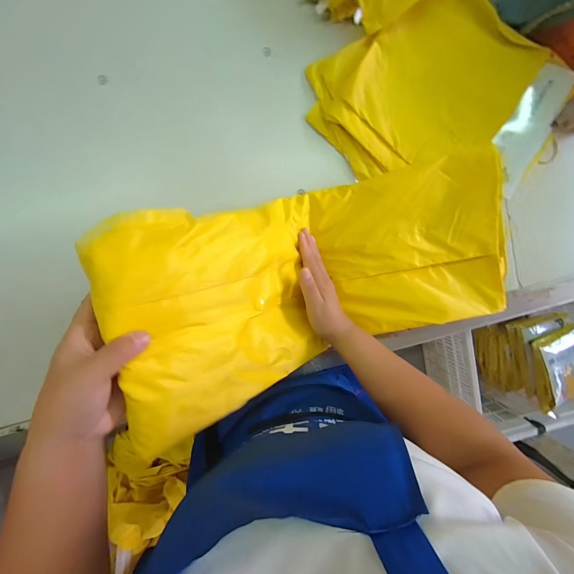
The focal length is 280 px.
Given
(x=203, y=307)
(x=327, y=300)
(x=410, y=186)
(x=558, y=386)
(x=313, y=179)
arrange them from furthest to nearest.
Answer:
(x=558, y=386) → (x=313, y=179) → (x=410, y=186) → (x=327, y=300) → (x=203, y=307)

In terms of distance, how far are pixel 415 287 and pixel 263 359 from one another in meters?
0.259

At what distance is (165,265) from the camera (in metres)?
0.262

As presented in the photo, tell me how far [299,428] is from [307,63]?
0.509 m

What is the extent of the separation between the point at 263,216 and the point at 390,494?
0.980 ft

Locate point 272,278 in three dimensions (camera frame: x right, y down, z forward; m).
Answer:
(-0.019, -0.010, 0.358)

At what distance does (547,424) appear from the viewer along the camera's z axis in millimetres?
1191

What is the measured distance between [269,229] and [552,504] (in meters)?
0.345

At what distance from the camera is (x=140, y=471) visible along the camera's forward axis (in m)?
0.871

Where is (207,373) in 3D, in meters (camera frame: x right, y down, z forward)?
(-0.079, 0.086, 0.281)

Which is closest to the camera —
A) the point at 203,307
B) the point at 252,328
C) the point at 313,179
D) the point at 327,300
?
the point at 203,307

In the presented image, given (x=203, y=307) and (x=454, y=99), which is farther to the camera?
(x=454, y=99)

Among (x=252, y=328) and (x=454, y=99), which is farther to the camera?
(x=454, y=99)

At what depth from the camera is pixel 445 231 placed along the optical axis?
428mm

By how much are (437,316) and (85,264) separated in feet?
1.439

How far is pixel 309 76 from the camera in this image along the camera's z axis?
1.427 feet

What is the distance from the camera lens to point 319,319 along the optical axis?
14.47 inches

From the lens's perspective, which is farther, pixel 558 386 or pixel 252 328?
pixel 558 386

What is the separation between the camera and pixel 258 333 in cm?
33.6

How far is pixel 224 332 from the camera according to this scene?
29.9cm

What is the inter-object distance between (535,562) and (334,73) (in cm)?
54.9

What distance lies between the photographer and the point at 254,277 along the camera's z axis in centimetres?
33.5

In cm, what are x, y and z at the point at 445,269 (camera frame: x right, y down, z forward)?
(25.4, -2.8, 45.1)
